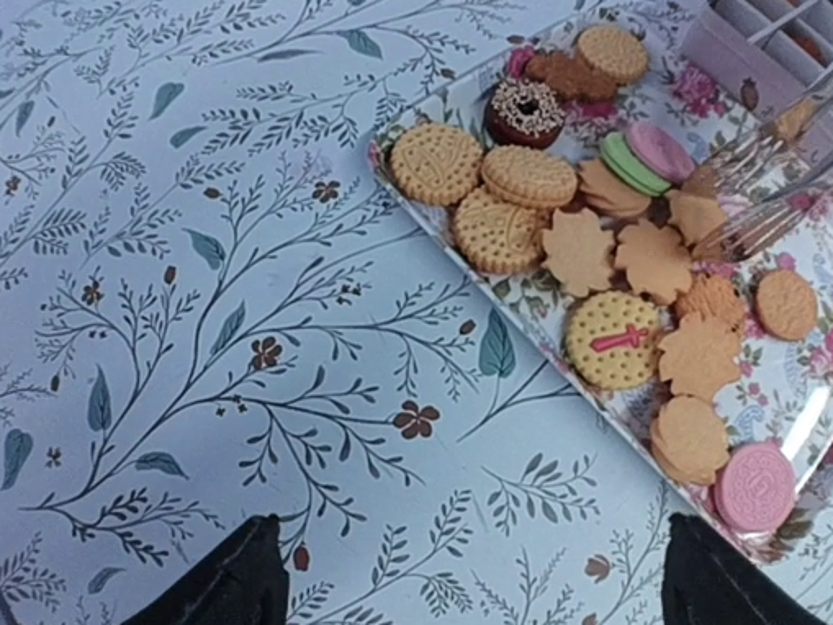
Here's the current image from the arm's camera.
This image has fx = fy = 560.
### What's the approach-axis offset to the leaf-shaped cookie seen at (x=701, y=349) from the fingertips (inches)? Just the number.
5.5

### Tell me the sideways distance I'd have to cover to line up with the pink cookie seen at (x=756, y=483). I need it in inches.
right by 5.2

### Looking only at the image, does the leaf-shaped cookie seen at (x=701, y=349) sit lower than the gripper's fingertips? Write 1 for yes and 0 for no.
0

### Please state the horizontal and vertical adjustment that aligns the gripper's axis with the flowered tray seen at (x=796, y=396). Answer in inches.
right by 6.6, down by 3.3

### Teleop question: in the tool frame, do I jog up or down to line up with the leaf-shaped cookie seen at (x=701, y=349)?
down

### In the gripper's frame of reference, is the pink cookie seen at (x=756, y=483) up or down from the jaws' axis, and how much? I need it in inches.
down by 4.0

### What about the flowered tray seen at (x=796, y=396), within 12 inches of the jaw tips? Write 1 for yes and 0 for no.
1

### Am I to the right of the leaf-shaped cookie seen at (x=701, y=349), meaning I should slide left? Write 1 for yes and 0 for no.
0

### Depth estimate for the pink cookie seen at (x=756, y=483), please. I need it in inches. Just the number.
8.9

